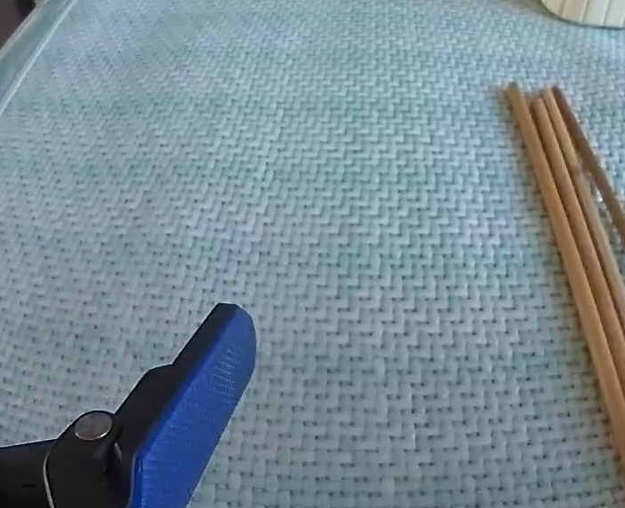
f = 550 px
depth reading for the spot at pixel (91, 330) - 0.20 meters
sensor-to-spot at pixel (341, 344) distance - 0.19 meters
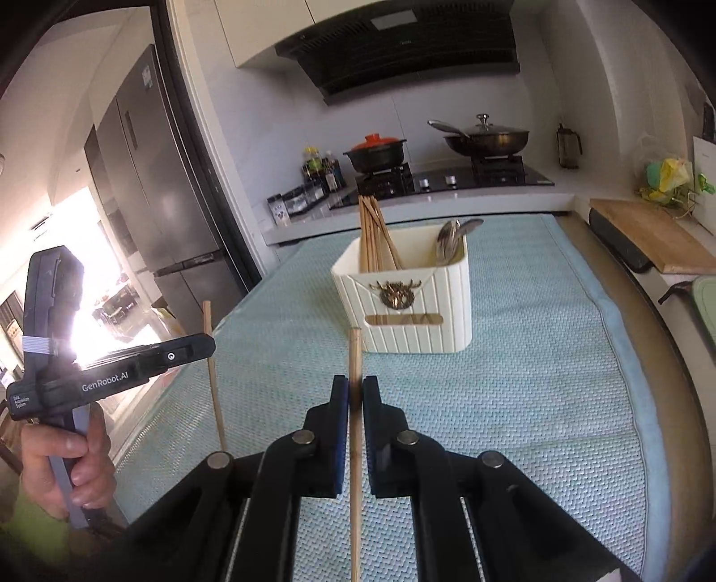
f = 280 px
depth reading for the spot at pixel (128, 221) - 1.15 meters
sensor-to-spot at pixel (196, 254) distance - 1.06 meters
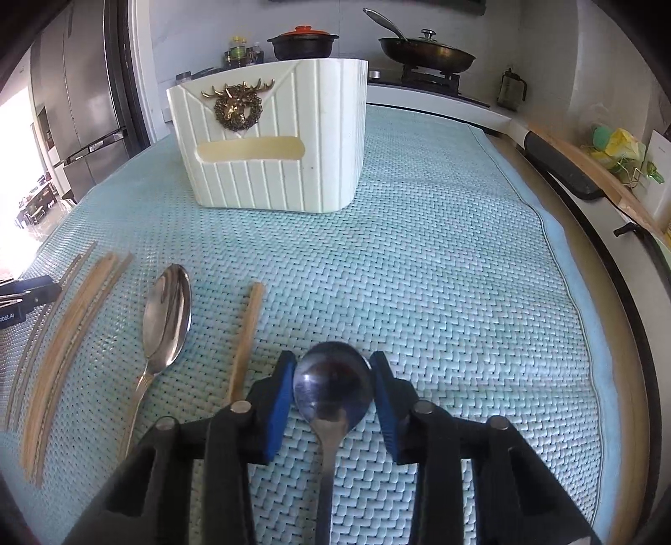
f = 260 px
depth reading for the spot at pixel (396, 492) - 0.08 meters
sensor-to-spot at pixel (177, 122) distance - 0.15 meters
